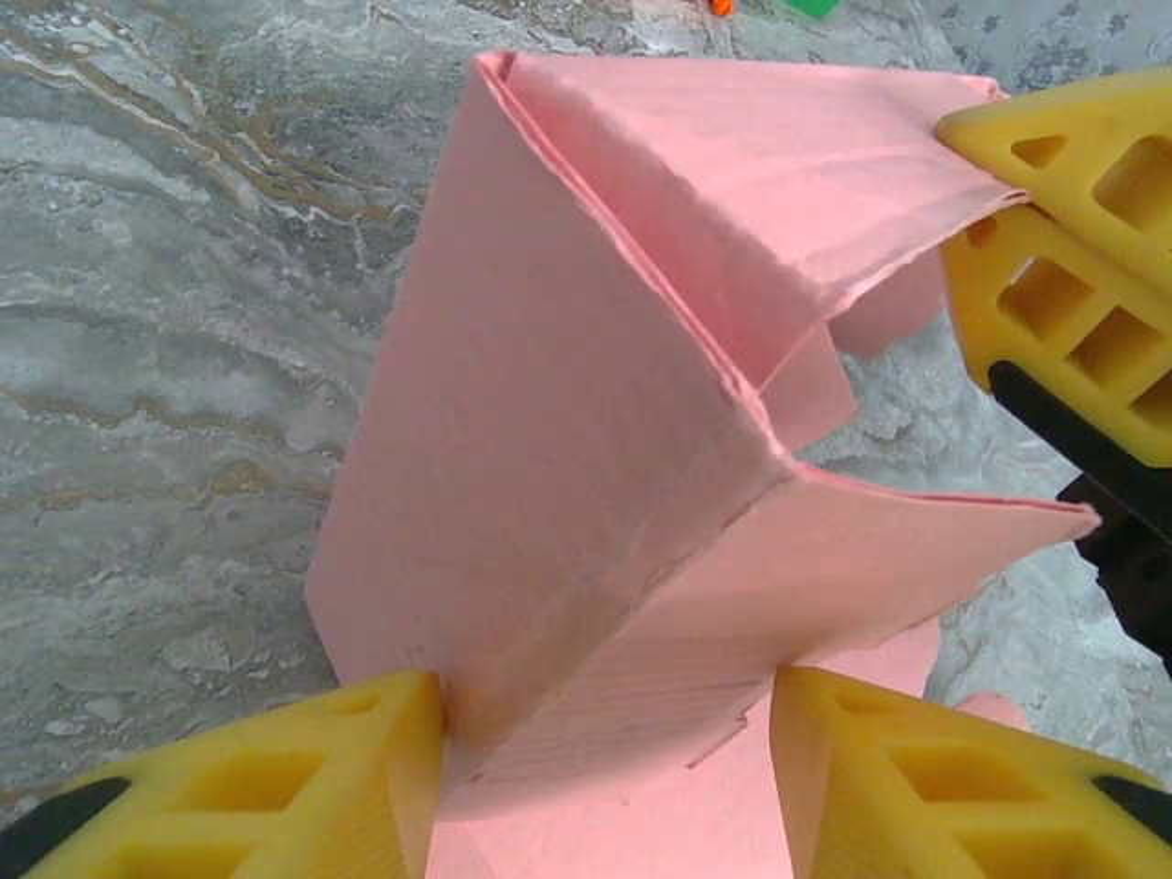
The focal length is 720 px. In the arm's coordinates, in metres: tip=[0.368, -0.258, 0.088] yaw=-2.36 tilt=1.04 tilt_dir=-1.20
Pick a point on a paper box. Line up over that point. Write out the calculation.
Paper box: pixel (550, 422)
Spot straight below the gripper: (605, 710)
Gap right in the picture ≈ -0.028 m
Gap up in the picture ≈ 0.020 m
Picture right, in the arm's axes = (cos(yaw), sin(yaw)) = (cos(-2.36), sin(-2.36)) = (-0.710, -0.704)
Picture up, in the arm's axes = (-sin(yaw), cos(yaw)) = (0.704, -0.710)
Move = gap right × picture right + gap up × picture up = -0.028 × (-0.710, -0.704) + 0.020 × (0.704, -0.710) = (0.034, 0.006) m
New position = tip + move = (0.368, -0.258) + (0.034, 0.006) = (0.402, -0.252) m
Length of the move = √(0.034² + 0.006²) = 0.035 m
Lined up before moving (within 0.02 m)? 0.035 ≥ 0.02, so no
